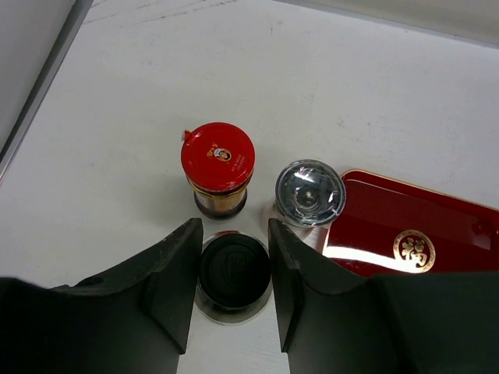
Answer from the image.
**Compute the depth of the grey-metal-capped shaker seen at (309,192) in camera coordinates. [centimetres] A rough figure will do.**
Approx. 27 cm

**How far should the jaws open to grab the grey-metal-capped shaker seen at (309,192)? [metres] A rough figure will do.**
Approx. 0.06 m

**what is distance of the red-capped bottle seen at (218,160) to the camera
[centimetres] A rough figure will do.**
Approx. 27 cm

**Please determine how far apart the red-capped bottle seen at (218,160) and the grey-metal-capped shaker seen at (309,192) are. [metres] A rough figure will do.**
Approx. 0.08 m

